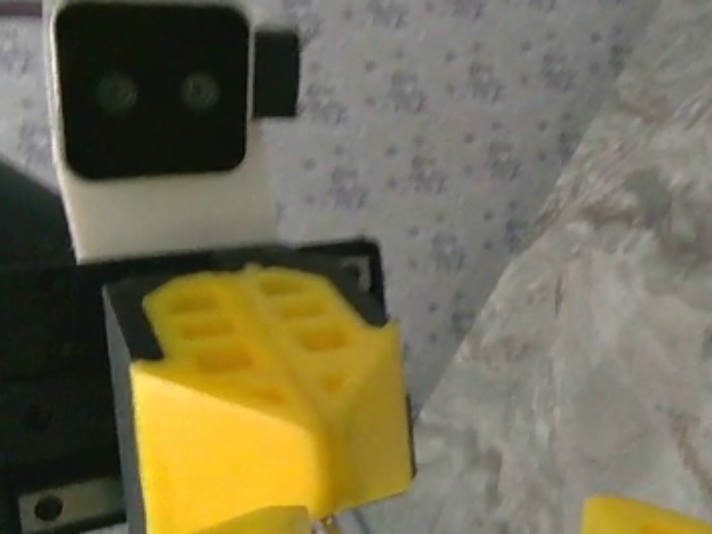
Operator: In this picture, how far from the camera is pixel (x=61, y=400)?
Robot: 18.4 cm
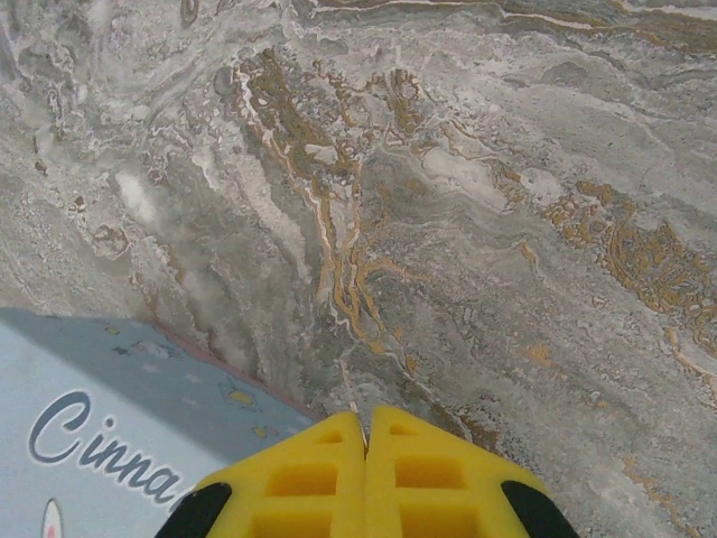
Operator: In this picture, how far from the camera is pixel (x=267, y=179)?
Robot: 20.0 cm
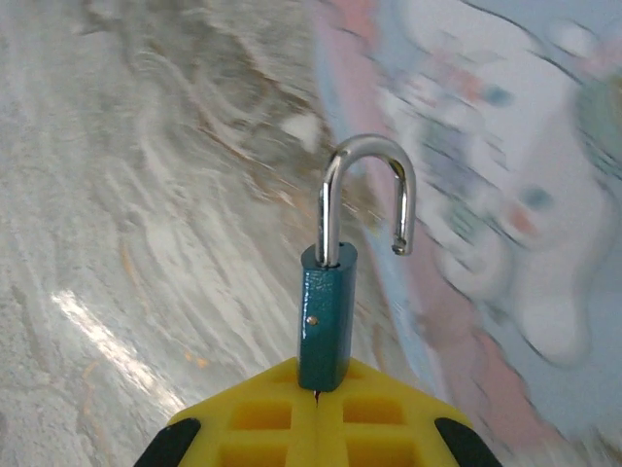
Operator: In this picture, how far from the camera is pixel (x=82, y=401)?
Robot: 18.3 cm
